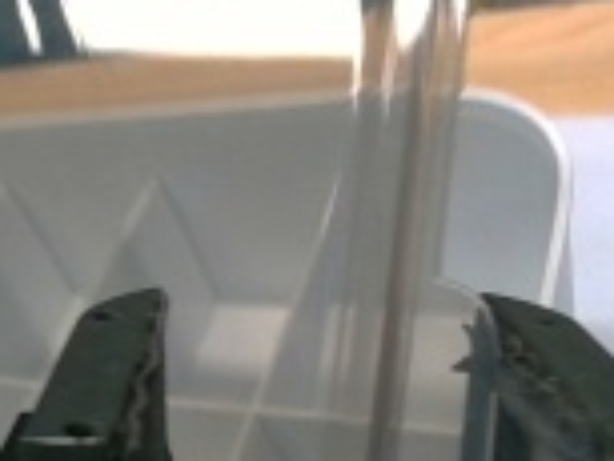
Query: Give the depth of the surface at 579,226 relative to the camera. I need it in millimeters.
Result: 275 millimeters.
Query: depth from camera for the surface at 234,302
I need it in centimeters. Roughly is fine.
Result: 28 centimeters.
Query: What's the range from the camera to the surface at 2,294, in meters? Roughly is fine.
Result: 0.28 meters.
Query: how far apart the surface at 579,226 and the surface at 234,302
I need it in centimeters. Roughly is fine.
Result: 11 centimeters.
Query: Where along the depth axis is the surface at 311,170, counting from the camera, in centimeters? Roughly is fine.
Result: 24 centimeters.
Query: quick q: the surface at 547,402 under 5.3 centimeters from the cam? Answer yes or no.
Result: No.
